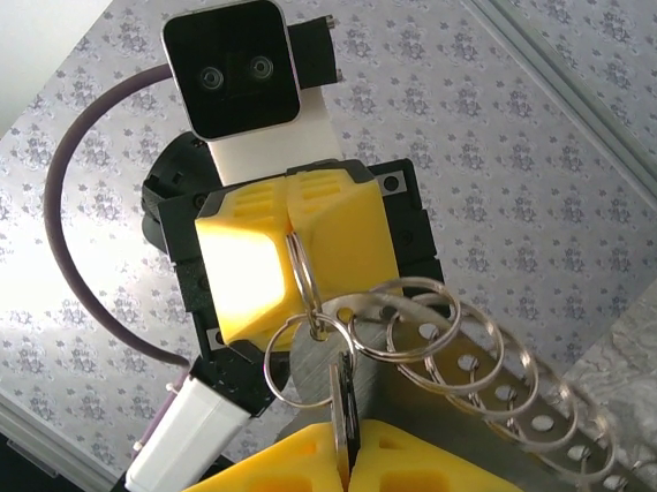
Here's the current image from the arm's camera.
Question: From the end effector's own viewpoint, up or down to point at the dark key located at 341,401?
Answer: Up

